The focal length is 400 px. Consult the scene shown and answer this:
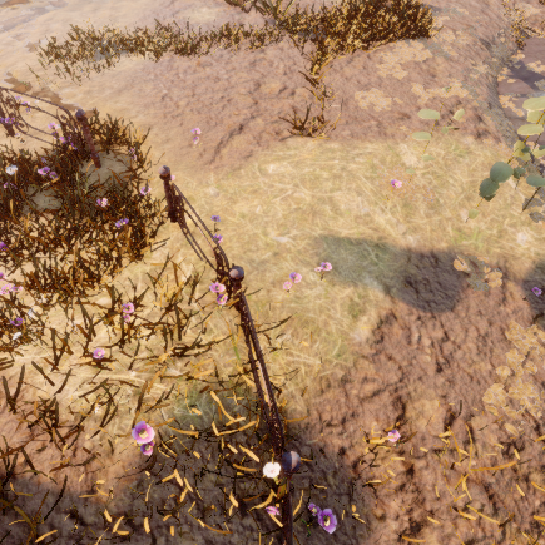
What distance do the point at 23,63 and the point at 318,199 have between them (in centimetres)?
781

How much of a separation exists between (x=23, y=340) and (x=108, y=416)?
144 cm

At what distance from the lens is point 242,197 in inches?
253

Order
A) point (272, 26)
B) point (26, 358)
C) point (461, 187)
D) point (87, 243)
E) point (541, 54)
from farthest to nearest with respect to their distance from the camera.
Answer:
point (541, 54) → point (272, 26) → point (461, 187) → point (87, 243) → point (26, 358)

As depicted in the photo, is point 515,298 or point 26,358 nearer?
point 26,358

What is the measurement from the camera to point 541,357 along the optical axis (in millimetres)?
5304

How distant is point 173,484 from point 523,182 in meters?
7.53

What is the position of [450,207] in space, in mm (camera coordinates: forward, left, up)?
(6869, -2897, 1024)

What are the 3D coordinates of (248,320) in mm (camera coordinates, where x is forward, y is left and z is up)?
(4014, 246, -498)

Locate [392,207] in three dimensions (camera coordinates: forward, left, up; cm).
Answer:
(652, -187, 98)

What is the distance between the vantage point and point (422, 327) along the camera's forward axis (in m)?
5.36

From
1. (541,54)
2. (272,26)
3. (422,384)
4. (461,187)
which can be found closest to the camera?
(422,384)

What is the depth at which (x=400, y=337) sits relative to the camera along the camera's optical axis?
17.0ft

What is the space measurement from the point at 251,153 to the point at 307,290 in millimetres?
3132

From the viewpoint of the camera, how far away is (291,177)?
680cm

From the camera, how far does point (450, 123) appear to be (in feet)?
26.9

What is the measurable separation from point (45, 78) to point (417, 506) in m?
10.3

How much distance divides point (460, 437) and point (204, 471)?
282 cm

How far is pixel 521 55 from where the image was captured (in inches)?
447

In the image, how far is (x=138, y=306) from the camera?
4.49 m

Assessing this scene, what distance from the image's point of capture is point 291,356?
470cm

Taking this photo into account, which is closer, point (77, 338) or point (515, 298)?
point (77, 338)

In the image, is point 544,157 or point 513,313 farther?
point 544,157
